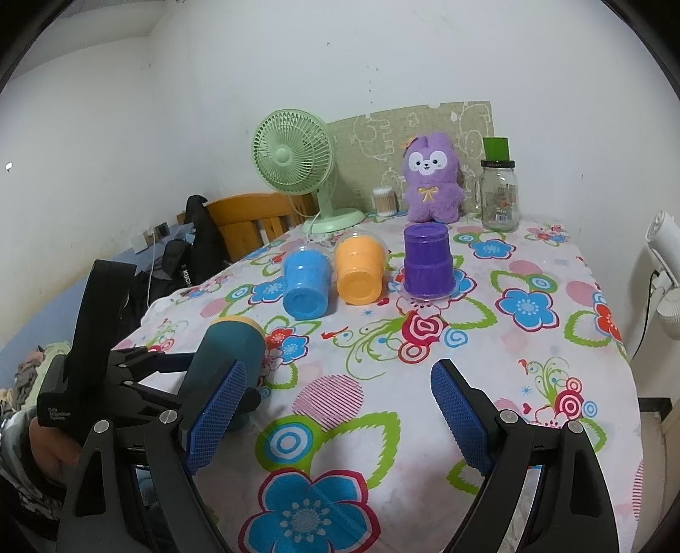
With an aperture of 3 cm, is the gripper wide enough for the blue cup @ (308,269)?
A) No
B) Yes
A
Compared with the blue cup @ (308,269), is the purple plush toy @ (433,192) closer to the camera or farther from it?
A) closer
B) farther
B
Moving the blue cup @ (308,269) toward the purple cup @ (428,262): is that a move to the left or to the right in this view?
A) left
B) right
B
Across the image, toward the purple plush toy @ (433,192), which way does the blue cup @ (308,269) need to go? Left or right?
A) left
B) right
B
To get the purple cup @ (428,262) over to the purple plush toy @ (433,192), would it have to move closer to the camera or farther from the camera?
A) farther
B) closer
A
